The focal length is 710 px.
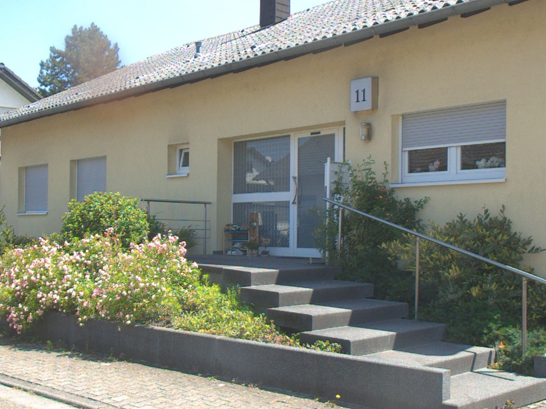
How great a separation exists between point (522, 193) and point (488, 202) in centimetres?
44

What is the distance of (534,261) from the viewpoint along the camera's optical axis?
871cm

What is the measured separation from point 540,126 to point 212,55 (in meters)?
7.89

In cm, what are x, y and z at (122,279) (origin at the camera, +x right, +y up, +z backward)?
(-179, -85, -836)

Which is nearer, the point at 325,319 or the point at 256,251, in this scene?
the point at 325,319

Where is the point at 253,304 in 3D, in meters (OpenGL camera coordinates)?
(-0.23, -1.10, -8.18)

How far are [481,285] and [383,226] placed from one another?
1809mm

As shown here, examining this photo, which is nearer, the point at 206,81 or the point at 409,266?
the point at 409,266

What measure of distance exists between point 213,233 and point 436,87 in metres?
4.99

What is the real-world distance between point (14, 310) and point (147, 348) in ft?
6.92

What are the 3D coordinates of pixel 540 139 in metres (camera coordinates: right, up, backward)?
(3.19, 0.74, -8.75)

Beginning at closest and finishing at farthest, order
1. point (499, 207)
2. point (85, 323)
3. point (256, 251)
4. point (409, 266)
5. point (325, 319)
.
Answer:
1. point (325, 319)
2. point (85, 323)
3. point (499, 207)
4. point (409, 266)
5. point (256, 251)

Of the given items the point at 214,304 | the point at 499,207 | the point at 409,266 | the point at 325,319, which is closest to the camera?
the point at 325,319

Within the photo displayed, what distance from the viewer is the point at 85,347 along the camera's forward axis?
8.54 m

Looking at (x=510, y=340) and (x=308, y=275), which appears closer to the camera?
(x=510, y=340)

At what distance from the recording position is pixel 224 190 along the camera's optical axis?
12981mm

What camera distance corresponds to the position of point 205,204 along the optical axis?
1312 centimetres

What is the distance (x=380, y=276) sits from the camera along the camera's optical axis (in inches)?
361

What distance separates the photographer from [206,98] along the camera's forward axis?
1321cm

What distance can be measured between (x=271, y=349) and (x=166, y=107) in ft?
26.7

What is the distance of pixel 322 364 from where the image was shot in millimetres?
6461

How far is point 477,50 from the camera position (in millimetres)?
9366

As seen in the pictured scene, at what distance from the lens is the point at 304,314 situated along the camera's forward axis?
733 cm
